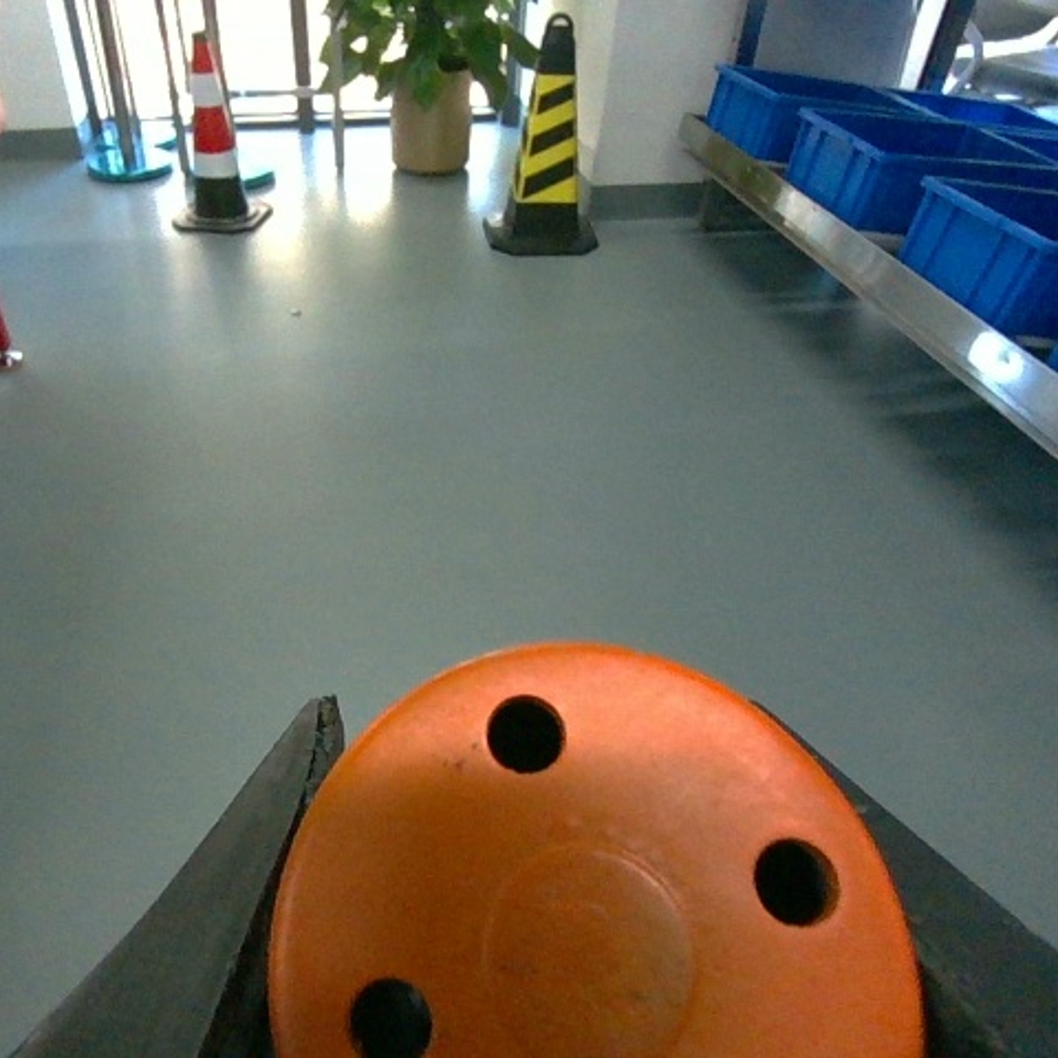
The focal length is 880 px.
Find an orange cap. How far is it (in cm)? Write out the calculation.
Location: (571, 854)
Opposite edges: (292, 850), (876, 850)
Size in pixels = 876 - 292 = 584 px
Actual size ~ 4.4 cm
Depth = focal length * actual size / size in pixels = 880 * 4.4 / 584 = 6.6 cm
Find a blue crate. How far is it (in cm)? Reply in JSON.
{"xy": [1001, 247], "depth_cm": 157.5}
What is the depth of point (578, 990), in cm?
6.0
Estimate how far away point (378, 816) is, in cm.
6.7
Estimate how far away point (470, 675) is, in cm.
7.1
